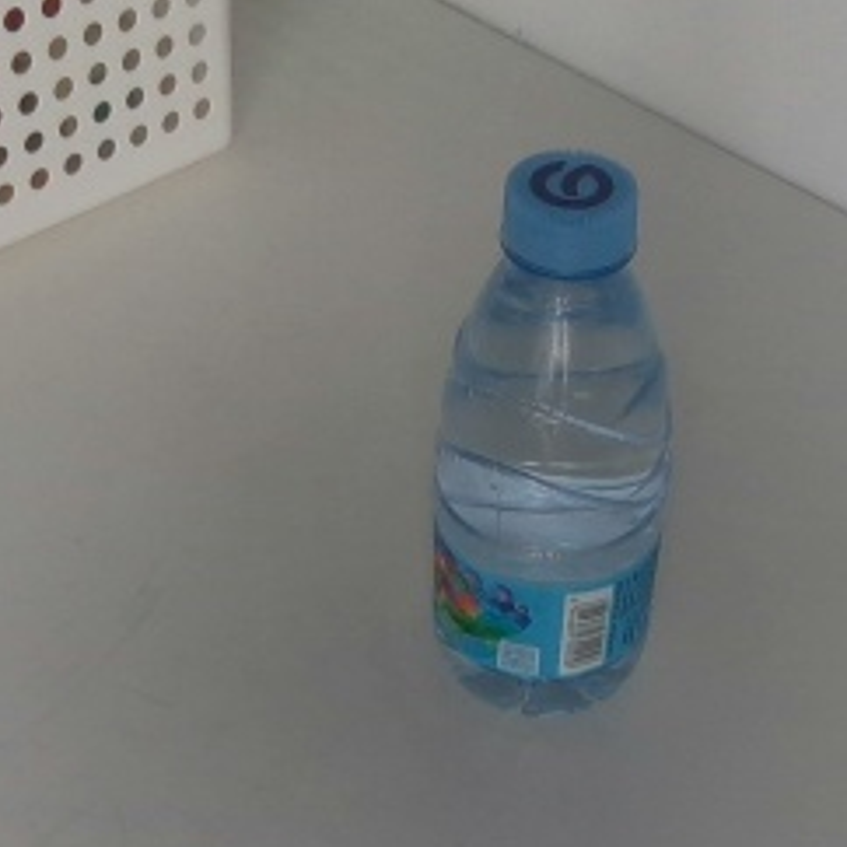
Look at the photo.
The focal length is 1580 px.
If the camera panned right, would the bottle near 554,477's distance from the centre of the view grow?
no
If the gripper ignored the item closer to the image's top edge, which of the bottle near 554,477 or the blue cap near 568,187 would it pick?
the bottle
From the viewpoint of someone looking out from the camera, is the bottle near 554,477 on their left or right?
right
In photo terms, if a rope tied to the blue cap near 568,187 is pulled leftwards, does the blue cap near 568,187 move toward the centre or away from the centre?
toward the centre
